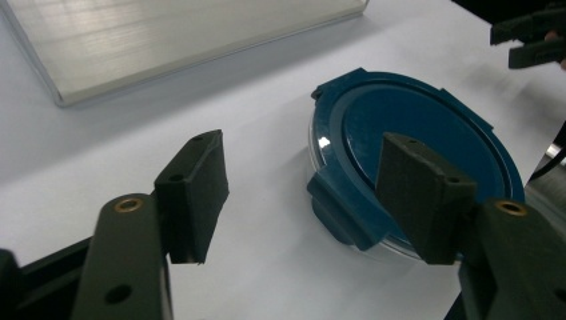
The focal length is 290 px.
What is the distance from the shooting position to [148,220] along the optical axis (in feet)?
0.22

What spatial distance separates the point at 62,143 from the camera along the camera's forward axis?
209mm

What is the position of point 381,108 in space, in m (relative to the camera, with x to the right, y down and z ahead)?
(0.072, -0.038, 0.211)

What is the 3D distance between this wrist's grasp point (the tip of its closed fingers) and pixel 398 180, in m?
0.04

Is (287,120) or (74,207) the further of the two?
(287,120)

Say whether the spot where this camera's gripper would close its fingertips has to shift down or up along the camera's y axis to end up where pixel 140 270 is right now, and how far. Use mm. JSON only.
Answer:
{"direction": "down", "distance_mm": 25}

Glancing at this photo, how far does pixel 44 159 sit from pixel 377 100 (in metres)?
0.24

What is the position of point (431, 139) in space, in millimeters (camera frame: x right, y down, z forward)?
(108, -15, 209)

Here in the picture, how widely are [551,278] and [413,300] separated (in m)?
0.17

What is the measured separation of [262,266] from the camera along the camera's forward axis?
0.19 metres

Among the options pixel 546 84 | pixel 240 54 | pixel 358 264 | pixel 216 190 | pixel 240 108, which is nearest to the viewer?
pixel 216 190

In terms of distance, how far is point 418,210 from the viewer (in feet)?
0.28

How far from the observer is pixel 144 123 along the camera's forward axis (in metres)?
0.23

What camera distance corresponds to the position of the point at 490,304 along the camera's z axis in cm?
6.3

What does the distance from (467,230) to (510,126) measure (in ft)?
1.22

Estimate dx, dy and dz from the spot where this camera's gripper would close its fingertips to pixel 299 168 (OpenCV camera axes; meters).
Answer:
(0.009, 0.012, 0.138)

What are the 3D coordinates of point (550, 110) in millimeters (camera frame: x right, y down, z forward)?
(373, -70, 402)

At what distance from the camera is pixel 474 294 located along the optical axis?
0.07m

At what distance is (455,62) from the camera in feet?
1.36

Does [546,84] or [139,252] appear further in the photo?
[546,84]

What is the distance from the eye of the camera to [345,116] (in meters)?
0.20

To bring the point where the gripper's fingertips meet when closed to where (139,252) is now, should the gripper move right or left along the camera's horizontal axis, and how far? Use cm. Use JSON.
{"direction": "left", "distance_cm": 3.4}

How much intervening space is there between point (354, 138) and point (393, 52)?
259 mm

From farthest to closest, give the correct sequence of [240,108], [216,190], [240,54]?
[240,54], [240,108], [216,190]

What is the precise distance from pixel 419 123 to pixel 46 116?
28.2cm

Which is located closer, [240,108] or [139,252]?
[139,252]

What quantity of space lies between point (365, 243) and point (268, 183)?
0.10 meters
